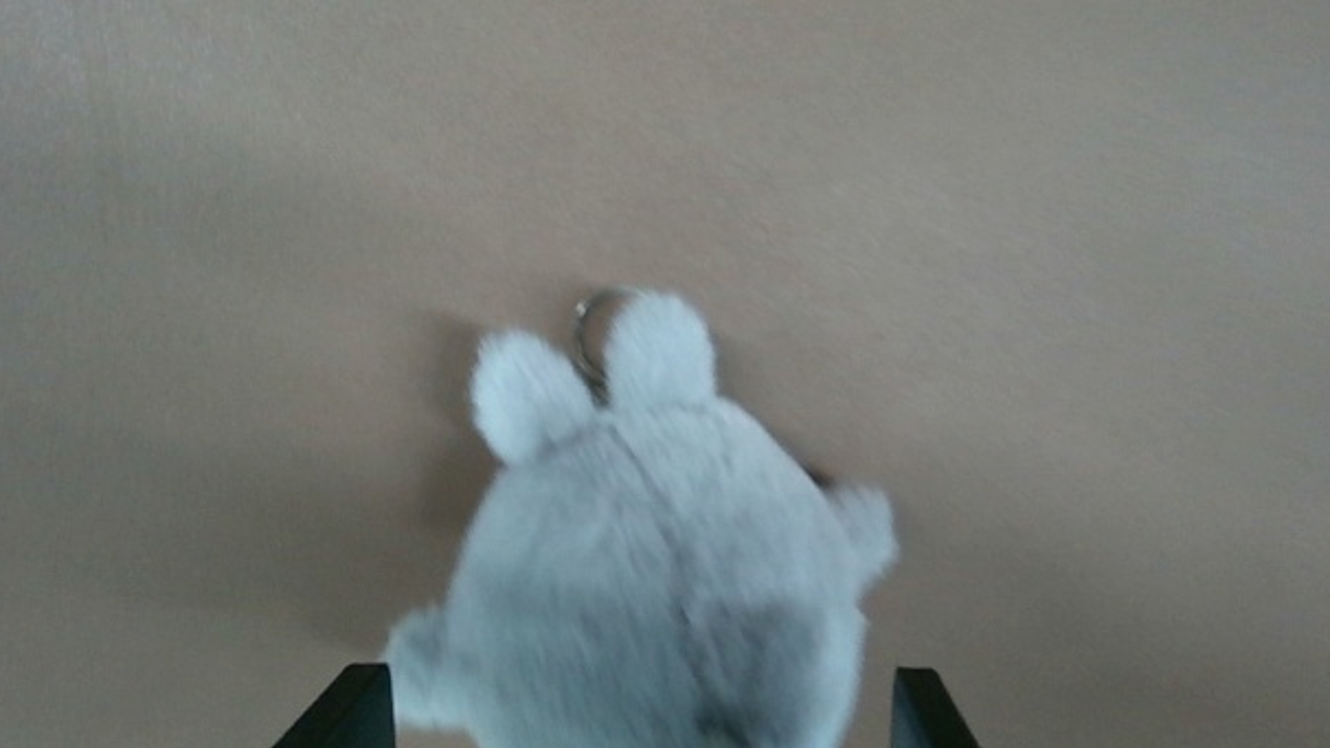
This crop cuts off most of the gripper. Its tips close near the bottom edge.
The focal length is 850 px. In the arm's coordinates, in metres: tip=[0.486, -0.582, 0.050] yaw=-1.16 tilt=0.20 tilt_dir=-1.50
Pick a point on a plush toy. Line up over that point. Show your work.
Plush toy: pixel (641, 639)
Going straight down, the gripper lands at: (642, 716)
Gap right in the image ≈ -0.001 m
Gap up in the image ≈ 0.018 m
Image right, in the arm's axes = (cos(yaw), sin(yaw)) = (cos(-1.16), sin(-1.16)) = (0.399, -0.917)
Image up, in the arm's axes = (-sin(yaw), cos(yaw)) = (0.917, 0.399)
Move = gap right · image right + gap up · image up = -0.001 · (0.399, -0.917) + 0.018 · (0.917, 0.399) = (0.016, 0.008) m
Target = tip + move = (0.486, -0.582) + (0.016, 0.008) = (0.502, -0.574) m
Length of the move = √(0.016² + 0.008²) = 0.018 m
Lined up already (within 0.02 m)? 0.018 < 0.02, so yes
